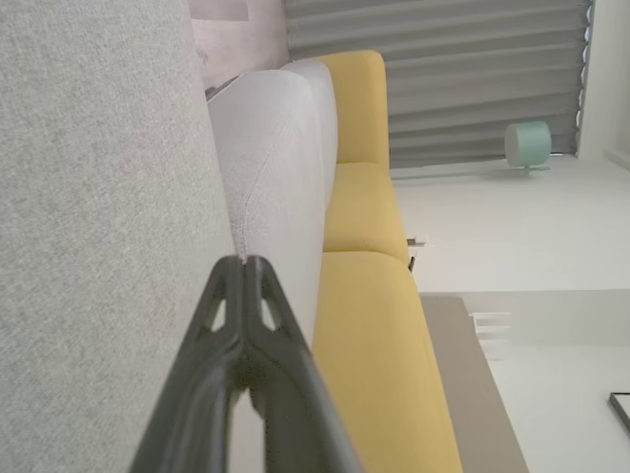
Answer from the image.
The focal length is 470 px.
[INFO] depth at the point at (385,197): 228.5 cm.
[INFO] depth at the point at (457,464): 98.7 cm.
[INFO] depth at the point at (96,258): 18.3 cm.
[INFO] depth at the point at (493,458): 130.0 cm.
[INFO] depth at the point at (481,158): 373.0 cm.
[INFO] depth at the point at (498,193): 307.5 cm.
